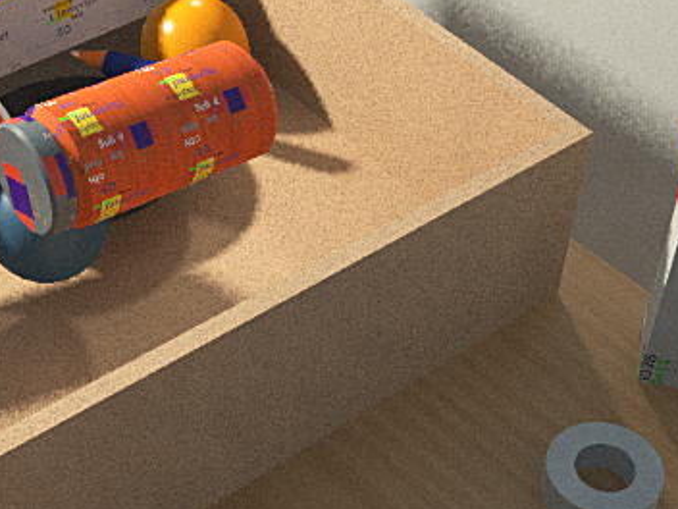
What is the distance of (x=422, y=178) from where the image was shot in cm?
89.1

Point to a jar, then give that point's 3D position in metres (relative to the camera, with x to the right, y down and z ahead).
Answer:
(135, 137), at (-0.100, -0.057, 0.723)

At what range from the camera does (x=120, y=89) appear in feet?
2.41

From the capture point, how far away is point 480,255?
76.3 cm

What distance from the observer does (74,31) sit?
2.994ft
